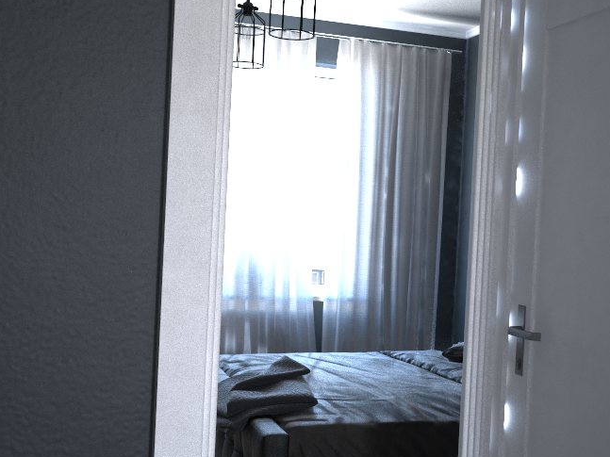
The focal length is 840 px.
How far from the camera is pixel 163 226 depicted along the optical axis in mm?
1378

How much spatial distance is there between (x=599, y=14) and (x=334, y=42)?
441 cm

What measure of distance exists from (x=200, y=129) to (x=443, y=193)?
218 inches

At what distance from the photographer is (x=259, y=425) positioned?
11.1ft

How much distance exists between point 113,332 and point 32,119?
1.19 ft

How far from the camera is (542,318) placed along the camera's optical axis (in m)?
2.38

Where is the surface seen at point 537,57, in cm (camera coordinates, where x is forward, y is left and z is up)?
(245, -69, 51)

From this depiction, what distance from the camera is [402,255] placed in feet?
21.0

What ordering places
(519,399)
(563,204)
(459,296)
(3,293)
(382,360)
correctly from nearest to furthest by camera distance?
(3,293)
(563,204)
(519,399)
(382,360)
(459,296)

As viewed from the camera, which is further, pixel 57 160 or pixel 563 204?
pixel 563 204

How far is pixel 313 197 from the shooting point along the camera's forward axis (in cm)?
667

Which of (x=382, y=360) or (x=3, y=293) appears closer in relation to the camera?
(x=3, y=293)

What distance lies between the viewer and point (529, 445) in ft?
7.92

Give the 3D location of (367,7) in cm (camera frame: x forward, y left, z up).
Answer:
(618, -46, 164)

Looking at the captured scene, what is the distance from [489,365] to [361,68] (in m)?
4.07

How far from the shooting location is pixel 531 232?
2.44 m

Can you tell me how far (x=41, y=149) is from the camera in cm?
134

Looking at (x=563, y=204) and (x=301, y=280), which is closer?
(x=563, y=204)

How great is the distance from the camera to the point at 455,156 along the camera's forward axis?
678cm

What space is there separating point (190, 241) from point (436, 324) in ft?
18.3

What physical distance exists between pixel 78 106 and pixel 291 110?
4.88 metres

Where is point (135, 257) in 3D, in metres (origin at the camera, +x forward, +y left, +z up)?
(1.39, 0.28, -0.05)

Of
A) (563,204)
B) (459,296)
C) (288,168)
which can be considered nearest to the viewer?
(563,204)
